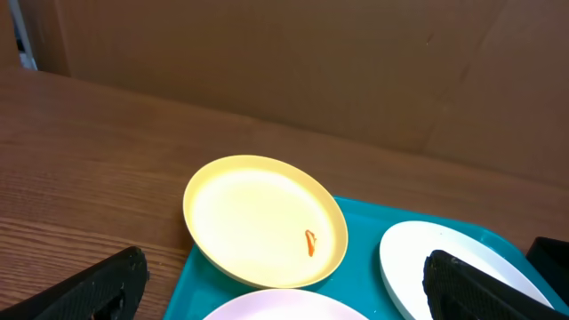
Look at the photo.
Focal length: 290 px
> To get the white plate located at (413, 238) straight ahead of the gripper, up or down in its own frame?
down
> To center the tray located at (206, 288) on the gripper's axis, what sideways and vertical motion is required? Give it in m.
left by 0.070 meters, down by 0.144 meters
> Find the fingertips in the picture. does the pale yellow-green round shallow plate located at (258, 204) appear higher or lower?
higher
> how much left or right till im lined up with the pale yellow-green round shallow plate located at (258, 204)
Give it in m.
left by 0.033 meters
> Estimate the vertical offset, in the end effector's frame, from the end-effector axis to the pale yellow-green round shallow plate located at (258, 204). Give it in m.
down by 0.130 meters
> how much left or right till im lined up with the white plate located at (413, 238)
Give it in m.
right by 0.162 meters
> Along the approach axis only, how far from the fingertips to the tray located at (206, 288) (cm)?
around 11.0 centimeters
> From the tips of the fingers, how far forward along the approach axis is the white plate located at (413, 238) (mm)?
around 213 millimeters
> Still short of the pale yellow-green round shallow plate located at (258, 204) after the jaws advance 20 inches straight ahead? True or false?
false
